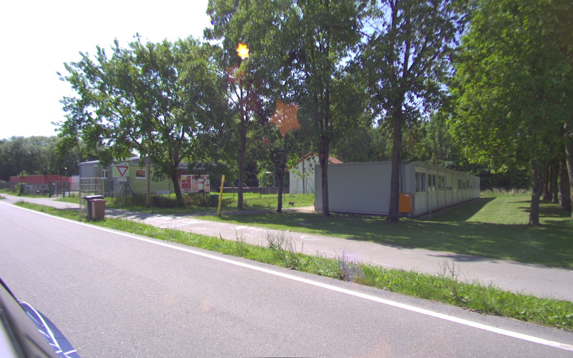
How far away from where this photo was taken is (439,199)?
20.4m

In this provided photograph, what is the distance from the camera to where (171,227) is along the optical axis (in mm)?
10682

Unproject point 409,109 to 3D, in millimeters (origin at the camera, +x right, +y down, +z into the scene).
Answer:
(6026, -3151, 14141)

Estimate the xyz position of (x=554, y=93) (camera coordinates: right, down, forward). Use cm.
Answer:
(769, -233, 839)

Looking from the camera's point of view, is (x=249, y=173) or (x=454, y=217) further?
(x=249, y=173)

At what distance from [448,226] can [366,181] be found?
19.1 ft

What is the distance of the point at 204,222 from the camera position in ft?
39.2

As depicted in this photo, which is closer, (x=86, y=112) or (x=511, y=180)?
(x=86, y=112)

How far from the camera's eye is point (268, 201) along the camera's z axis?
2749 cm

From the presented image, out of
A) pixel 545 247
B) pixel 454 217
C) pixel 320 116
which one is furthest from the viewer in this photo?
pixel 454 217

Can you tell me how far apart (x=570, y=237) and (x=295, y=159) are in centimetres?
1333

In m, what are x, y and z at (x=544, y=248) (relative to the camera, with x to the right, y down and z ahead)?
(6.05, 1.58, 6.87)

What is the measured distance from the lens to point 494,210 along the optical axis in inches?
767

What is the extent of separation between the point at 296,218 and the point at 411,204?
5953 millimetres

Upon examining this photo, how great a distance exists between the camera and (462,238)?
27.5 feet

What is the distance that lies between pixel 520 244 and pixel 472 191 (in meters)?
33.8

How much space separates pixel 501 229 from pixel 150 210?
18.2m

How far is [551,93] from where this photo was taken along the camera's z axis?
841 cm

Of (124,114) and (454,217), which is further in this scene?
(124,114)

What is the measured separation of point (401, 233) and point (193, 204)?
1907 cm

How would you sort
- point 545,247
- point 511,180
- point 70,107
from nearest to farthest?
point 545,247 → point 70,107 → point 511,180

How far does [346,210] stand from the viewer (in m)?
17.7

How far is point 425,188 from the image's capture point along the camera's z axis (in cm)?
1745
